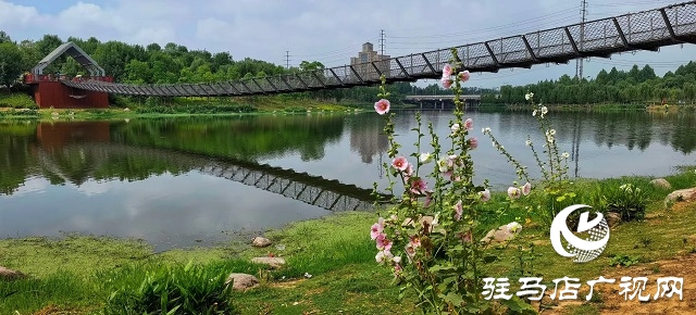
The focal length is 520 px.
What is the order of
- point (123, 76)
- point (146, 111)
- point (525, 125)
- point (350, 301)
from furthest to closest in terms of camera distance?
point (123, 76) → point (146, 111) → point (525, 125) → point (350, 301)

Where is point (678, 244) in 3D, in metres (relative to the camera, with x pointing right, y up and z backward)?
(2.97, -0.79, -4.68)

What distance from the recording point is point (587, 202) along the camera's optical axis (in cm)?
646

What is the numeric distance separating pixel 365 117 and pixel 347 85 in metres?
43.1

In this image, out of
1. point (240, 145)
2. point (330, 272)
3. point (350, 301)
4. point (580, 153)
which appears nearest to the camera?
point (350, 301)

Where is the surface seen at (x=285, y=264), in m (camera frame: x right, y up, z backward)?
(-0.80, -1.38, -6.69)

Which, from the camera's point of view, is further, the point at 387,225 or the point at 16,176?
the point at 16,176

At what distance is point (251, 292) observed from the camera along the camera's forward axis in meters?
5.16

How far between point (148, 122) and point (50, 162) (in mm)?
27359

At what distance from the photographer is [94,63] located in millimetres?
60625

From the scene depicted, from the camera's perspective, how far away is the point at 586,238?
5543 millimetres

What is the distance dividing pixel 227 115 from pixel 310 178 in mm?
45427

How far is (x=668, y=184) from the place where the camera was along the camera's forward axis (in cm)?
955

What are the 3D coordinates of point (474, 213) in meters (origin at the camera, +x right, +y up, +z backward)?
(0.61, -0.27, -2.49)

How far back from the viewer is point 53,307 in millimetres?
4859

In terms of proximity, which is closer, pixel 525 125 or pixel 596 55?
pixel 596 55

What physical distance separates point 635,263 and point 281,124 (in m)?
39.1

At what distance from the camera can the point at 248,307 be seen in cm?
454

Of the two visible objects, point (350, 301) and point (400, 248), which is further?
point (350, 301)

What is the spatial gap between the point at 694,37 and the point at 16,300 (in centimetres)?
1204

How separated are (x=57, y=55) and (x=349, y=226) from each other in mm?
56444

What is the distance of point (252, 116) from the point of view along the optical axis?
57.2 m

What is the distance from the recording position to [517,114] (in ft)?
207
